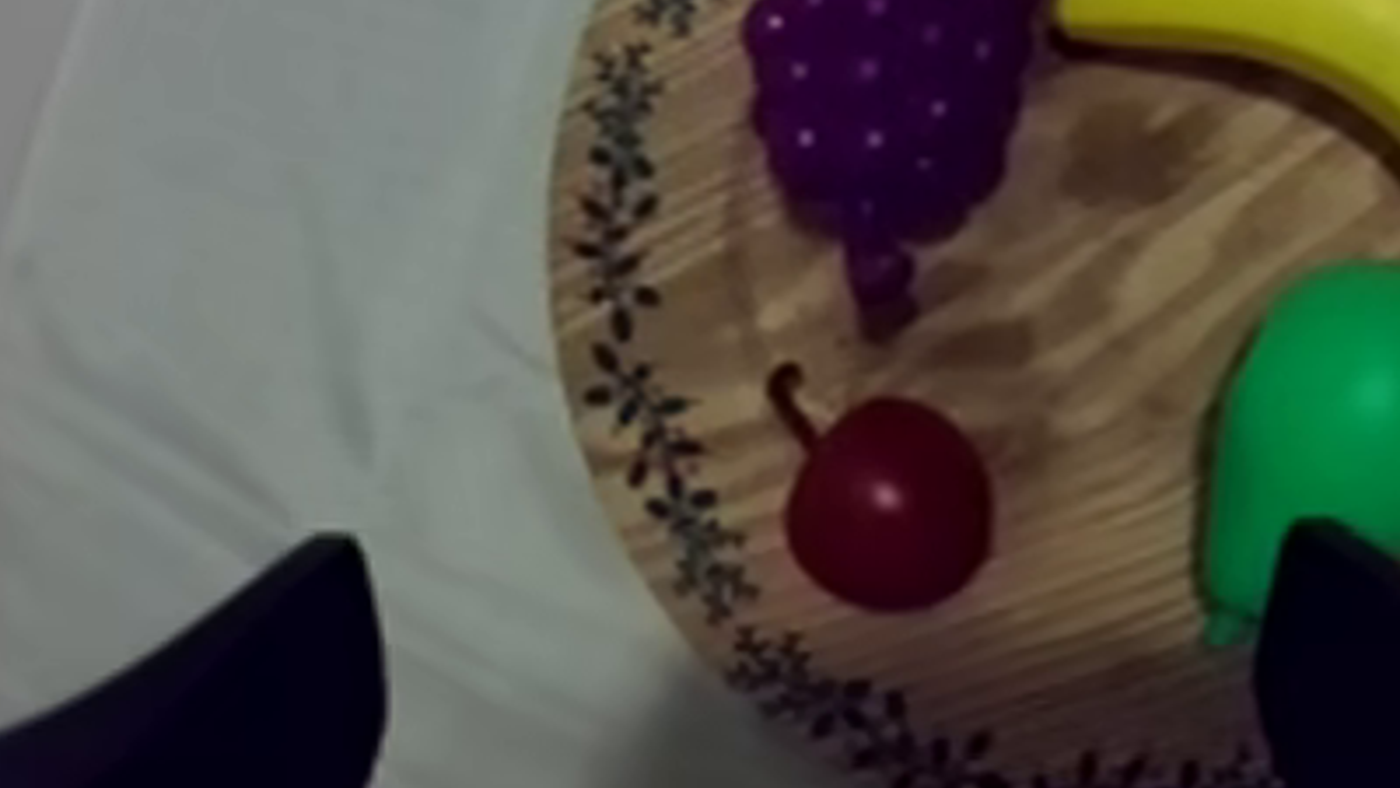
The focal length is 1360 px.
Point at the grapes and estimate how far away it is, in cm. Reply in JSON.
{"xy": [901, 1], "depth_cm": 30.8}
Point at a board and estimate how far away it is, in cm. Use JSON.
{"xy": [1160, 232], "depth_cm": 33.6}
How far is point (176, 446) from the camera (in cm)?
43.2
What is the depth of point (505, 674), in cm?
38.5
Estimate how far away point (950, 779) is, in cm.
33.1
